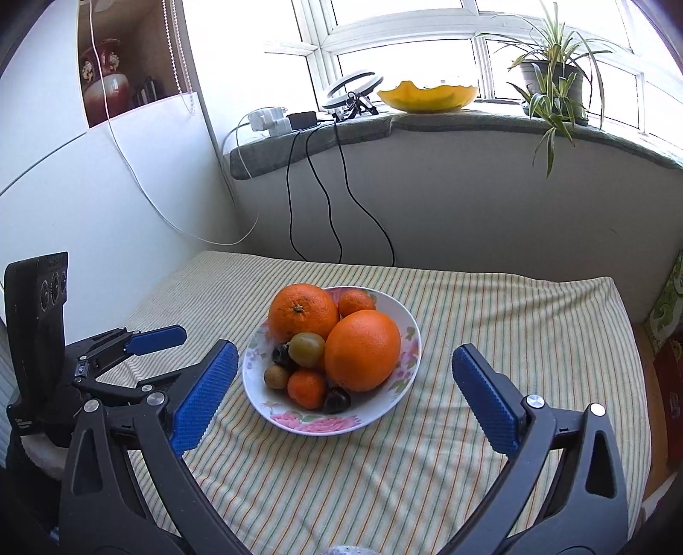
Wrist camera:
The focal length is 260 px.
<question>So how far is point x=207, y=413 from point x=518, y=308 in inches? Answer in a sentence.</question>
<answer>The direct distance between point x=207, y=413 and point x=518, y=308 works out to 11.8 in.</answer>
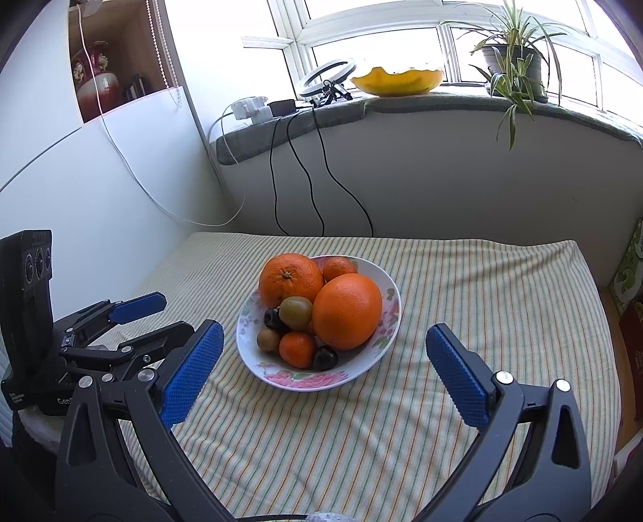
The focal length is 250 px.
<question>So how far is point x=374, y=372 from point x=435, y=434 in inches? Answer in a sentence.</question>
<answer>The direct distance between point x=374, y=372 and point x=435, y=434 works out to 3.3 in.</answer>
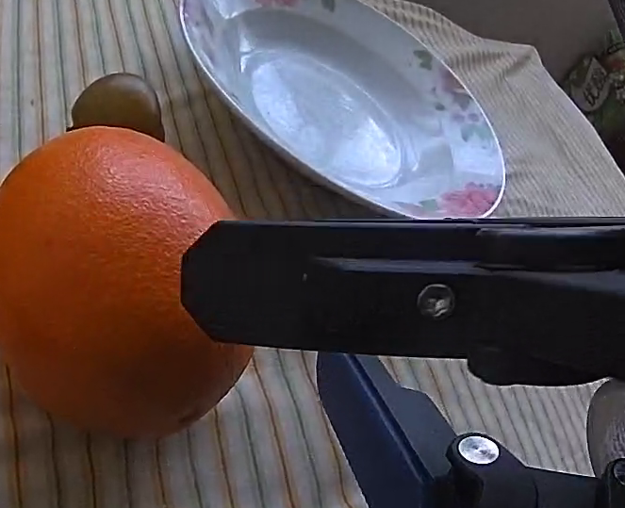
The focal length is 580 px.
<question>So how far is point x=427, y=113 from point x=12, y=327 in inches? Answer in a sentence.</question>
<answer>The direct distance between point x=427, y=113 and point x=12, y=327 works out to 10.0 in.</answer>
